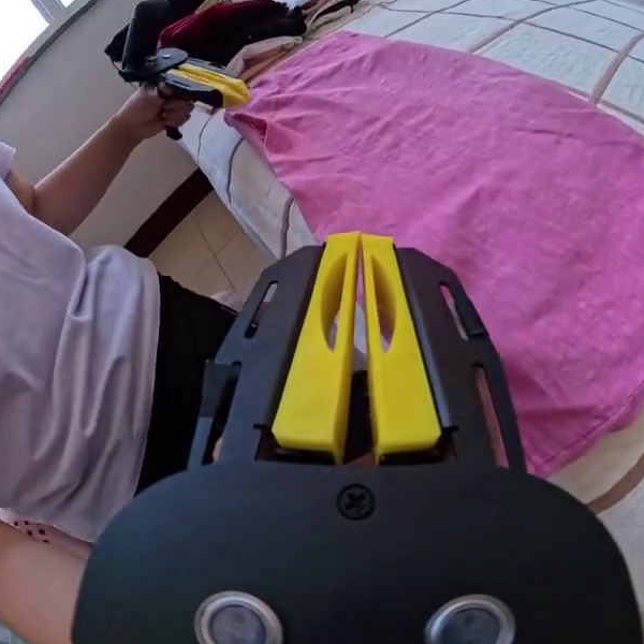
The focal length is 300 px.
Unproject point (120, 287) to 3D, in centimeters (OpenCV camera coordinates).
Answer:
(-23.4, -3.2, 30.8)

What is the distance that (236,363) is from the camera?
0.080m

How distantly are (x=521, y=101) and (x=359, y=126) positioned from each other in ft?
0.541

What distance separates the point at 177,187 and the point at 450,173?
4.960 ft

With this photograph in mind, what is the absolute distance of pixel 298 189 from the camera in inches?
10.64

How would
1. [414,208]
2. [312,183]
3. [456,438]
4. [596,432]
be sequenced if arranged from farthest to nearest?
[312,183] → [414,208] → [596,432] → [456,438]

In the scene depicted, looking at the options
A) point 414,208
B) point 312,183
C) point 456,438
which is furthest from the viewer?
point 312,183

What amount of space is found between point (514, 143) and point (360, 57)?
27.6 cm

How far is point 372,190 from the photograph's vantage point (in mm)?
228

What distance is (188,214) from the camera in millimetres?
1444

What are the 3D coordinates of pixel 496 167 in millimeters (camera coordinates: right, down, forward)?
(129, -113, 179)

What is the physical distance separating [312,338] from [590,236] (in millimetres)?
185

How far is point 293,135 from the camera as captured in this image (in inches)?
11.86

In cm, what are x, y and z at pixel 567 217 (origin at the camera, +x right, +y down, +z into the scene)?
(15.8, -6.3, 14.4)

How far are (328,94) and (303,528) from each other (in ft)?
1.306

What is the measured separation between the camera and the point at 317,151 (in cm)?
27.4

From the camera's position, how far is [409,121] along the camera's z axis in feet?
0.768

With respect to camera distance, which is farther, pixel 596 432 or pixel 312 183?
pixel 312 183

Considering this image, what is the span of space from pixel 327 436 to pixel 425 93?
328 millimetres

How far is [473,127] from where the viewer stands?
202mm

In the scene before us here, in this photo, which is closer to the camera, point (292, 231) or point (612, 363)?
point (612, 363)

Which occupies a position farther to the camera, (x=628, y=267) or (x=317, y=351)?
(x=628, y=267)

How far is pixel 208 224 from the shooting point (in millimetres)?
1310
